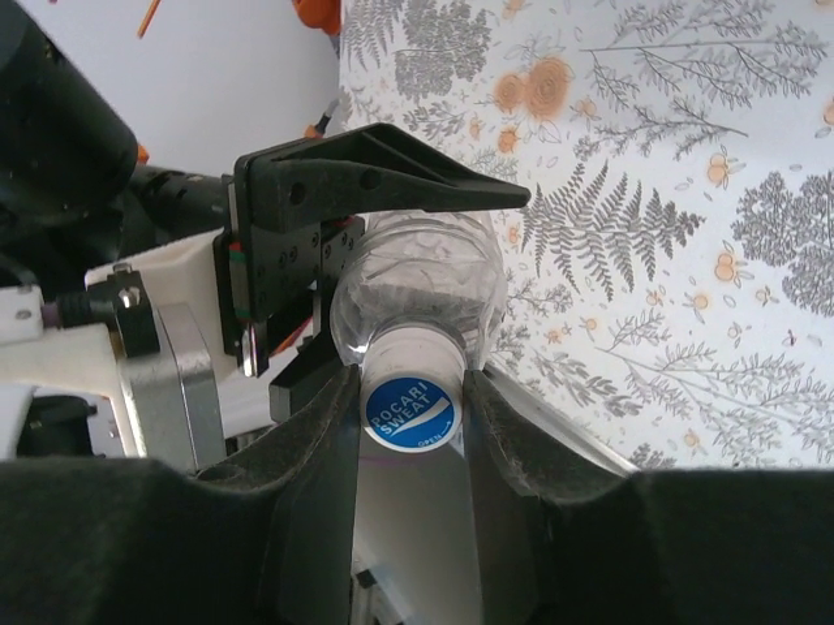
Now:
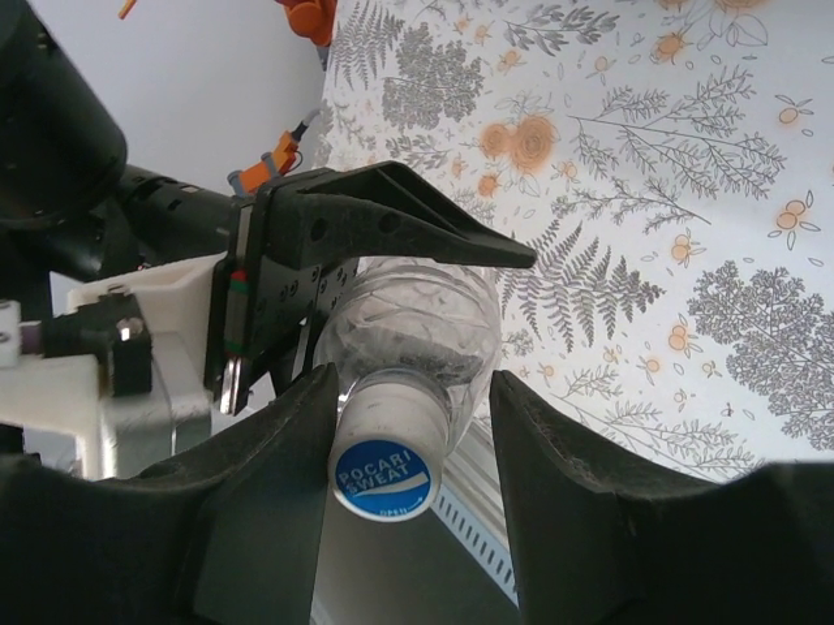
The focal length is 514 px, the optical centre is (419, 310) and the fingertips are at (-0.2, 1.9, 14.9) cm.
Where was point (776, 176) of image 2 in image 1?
[817, 67]
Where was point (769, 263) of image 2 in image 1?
[820, 167]
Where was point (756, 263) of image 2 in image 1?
[804, 169]
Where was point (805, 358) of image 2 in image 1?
out of view
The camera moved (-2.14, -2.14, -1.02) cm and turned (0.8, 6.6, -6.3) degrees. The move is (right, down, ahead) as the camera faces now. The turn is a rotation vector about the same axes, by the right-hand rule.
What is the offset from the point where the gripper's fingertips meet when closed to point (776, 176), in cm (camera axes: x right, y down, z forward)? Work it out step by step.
In image 1: (817, 67)
Lens distortion: small
Without the rotation = (817, 67) rotated by (-0.8, -6.6, 6.3) degrees = (749, 132)
Shift in y = 132 − 176 = -44 px
Pixels from centre = 132 − 310 = -178 px
Depth = (focal length × move down − pixels from centre × move ahead) / shift = (514 × (-2.14) − (-178) × (-1.02)) / (-44) = (-1099.96 − 181.56) / (-44) = -1281.52 / (-44) = 29.1 cm
Right of the camera ≈ 20.4 cm
Down from the camera ≈ -7.7 cm
Offset = (right, down, depth) − fingertips = (20.4, -7.7, 29.1) − (-0.2, 1.9, 14.9) = (20.6, -9.6, 14.2) cm
Between the fingers? no
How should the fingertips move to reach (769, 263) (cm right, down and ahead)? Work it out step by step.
In image 1: (820, 167)
Lens distortion: small
Without the rotation = (820, 167) rotated by (-0.8, -6.6, 6.3) degrees = (743, 224)
Shift in y = 224 − 263 = -39 px
Pixels from centre = 224 − 310 = -86 px
Depth = (focal length × move down − pixels from centre × move ahead) / shift = (514 × (-2.14) − (-86) × (-1.02)) / (-39) = (-1099.96 − 87.72) / (-39) = -1187.68 / (-39) = 30.5 cm
Right of the camera ≈ 21.0 cm
Down from the camera ≈ -2.8 cm
Offset = (right, down, depth) − fingertips = (21.0, -2.8, 30.5) − (-0.2, 1.9, 14.9) = (21.2, -4.7, 15.6) cm
Between the fingers? no
